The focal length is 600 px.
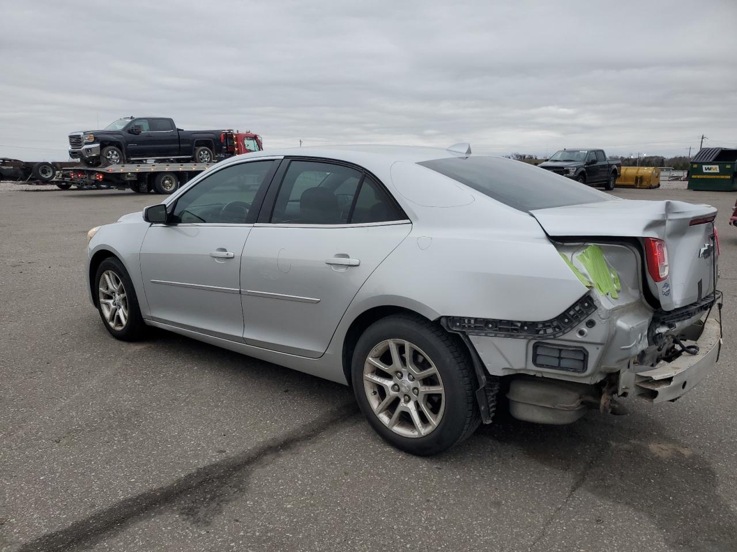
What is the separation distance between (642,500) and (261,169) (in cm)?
292

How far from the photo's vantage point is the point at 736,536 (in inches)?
98.9

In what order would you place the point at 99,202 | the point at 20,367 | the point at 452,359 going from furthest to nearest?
1. the point at 99,202
2. the point at 20,367
3. the point at 452,359

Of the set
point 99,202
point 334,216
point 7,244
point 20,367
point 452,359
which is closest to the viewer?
point 452,359

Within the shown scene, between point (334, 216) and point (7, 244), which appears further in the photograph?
point (7, 244)

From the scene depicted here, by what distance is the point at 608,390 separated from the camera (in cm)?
271

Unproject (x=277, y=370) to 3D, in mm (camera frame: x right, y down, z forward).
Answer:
(-669, 695, 4441)

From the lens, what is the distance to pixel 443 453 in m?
3.14

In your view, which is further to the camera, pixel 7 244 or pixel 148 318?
pixel 7 244

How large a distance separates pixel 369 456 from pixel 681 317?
5.62 feet

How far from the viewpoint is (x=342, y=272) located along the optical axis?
10.7 ft

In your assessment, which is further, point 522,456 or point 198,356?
point 198,356

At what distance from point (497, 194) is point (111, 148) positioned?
22.0m

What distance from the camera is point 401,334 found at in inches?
119

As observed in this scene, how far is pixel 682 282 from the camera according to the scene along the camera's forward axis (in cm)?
284

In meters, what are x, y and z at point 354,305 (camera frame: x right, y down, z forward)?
(-0.07, 0.16, 3.21)

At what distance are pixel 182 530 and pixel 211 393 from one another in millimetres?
1516

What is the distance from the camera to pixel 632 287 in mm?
2672

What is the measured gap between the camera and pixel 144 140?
2275cm

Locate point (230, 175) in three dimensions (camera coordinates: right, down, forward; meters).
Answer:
(-0.97, -0.71, 4.22)

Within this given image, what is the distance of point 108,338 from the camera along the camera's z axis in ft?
16.9

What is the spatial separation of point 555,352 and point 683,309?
0.81m

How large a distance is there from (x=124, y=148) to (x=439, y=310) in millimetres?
22313
